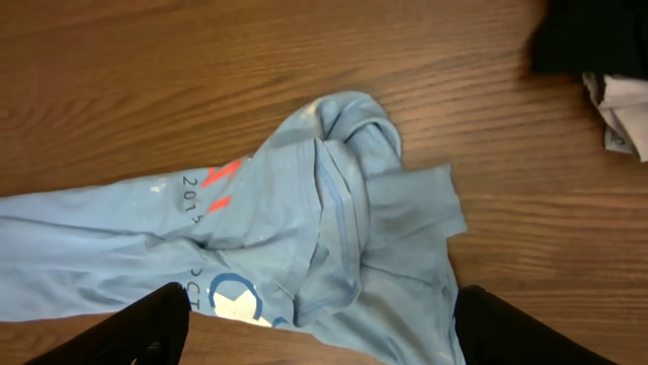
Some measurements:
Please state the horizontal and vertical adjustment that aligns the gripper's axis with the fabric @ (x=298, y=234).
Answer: 0.8 in left; 3.5 in down
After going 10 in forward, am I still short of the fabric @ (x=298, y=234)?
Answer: no
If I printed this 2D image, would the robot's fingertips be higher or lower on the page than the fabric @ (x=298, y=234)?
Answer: lower
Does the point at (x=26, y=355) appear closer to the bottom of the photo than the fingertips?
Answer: yes
